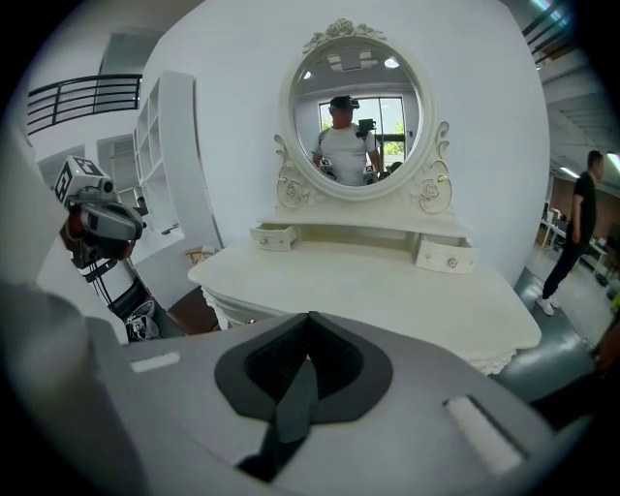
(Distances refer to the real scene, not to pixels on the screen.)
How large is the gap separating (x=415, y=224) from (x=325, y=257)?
0.294 metres

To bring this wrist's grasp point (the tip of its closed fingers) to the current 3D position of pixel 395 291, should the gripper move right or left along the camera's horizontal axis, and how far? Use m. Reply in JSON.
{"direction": "right", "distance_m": 0.193}

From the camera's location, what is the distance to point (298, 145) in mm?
508

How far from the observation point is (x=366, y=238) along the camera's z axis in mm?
520

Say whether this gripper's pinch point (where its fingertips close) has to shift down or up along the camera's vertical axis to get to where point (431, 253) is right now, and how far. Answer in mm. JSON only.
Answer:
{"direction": "up", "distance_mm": 34}

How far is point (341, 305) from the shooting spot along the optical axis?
0.272 meters

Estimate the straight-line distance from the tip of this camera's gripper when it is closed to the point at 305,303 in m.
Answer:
0.191

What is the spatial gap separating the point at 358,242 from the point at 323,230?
0.515 feet

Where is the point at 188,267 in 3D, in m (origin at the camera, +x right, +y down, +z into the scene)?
(-0.821, 0.148, 0.816)

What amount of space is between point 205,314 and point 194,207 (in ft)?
2.270

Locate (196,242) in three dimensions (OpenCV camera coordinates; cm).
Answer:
(-78.9, -2.2, 86.5)

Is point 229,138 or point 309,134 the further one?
point 229,138

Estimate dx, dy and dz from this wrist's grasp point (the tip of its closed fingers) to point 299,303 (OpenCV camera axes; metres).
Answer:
(-0.014, 0.066, 0.181)

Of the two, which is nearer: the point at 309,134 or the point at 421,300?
the point at 421,300

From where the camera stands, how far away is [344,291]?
307 mm

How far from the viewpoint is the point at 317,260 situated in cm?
42.8

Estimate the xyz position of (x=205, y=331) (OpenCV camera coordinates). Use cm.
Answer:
(-50.0, 41.2, 55.5)

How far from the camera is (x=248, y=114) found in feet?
1.775

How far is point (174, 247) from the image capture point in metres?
0.728

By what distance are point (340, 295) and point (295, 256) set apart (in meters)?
0.210

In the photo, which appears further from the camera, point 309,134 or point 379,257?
point 309,134

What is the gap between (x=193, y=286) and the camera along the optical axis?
84.4 cm

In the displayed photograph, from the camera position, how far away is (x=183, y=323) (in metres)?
0.582

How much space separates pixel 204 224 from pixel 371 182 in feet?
3.521

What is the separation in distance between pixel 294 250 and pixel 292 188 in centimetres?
26.5

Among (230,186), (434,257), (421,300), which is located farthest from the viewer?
(230,186)

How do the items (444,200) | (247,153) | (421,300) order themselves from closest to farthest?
1. (421,300)
2. (444,200)
3. (247,153)
